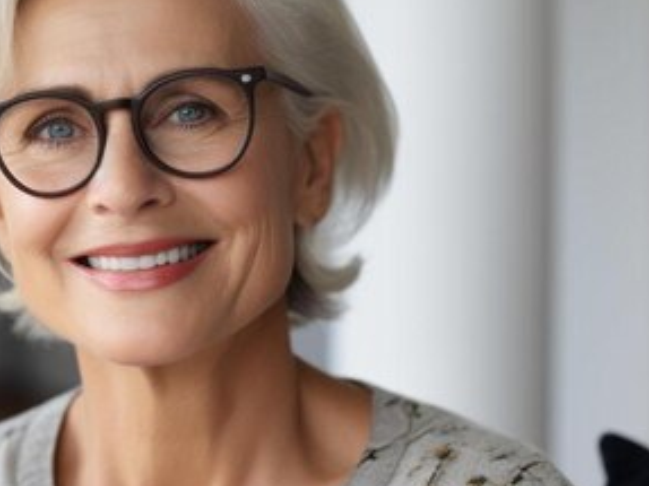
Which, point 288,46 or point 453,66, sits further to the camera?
point 453,66

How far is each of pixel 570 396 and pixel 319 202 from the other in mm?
2370

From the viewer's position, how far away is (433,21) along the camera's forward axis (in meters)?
2.67

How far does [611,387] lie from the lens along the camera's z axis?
13.0ft

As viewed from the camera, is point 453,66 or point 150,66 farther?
point 453,66

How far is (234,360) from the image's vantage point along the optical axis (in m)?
1.61

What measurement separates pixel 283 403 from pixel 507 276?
114 centimetres

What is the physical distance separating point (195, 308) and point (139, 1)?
0.74 ft

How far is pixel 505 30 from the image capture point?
2.70m

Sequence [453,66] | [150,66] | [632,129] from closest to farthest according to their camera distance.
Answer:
[150,66] → [453,66] → [632,129]

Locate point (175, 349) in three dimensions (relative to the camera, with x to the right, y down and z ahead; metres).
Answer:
(-0.11, 0.08, 1.53)

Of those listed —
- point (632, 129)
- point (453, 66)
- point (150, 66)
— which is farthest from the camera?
point (632, 129)

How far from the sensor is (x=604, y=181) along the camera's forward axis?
13.0 feet

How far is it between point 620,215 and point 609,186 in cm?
6

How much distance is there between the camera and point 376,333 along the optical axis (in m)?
2.74

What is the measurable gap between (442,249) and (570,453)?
1310mm

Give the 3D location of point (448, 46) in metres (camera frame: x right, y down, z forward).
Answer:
(0.16, -0.25, 2.68)

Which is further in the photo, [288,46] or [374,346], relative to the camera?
[374,346]

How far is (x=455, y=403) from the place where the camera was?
8.98 feet

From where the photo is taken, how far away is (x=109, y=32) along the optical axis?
4.99ft

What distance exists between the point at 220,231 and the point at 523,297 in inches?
49.9

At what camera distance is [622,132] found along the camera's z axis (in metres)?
3.94

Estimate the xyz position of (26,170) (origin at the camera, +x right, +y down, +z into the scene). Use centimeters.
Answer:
(-22, -5, 154)
